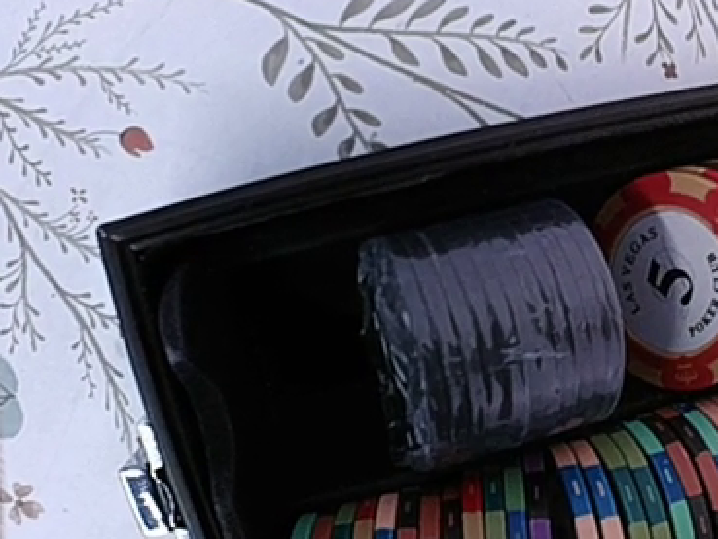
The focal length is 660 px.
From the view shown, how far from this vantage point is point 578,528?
0.309ft

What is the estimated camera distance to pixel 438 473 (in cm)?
10.8

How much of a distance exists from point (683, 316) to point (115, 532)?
123 mm

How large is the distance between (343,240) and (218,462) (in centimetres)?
4.1

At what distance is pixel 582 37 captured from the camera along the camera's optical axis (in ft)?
0.429

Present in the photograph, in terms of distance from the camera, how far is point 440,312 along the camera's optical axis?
90 millimetres

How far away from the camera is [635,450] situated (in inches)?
4.01

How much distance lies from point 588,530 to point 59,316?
108mm

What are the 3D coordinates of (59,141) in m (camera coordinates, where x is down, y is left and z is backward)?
(-0.027, 0.062, -0.126)

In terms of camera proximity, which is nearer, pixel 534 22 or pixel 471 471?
pixel 471 471

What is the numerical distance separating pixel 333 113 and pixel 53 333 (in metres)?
0.073

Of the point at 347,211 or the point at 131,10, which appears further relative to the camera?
the point at 131,10

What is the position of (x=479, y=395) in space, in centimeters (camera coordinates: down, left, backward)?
(1.8, -1.7, -9.0)

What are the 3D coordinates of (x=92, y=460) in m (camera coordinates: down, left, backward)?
(0.040, 0.057, -0.129)

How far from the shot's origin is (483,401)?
90 millimetres

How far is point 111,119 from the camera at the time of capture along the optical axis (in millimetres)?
126

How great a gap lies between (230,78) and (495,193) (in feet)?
0.190

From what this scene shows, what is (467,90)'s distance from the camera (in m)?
0.130

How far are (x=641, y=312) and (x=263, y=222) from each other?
0.069m

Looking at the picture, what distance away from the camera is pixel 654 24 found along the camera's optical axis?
132mm

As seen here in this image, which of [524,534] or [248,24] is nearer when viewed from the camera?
[524,534]
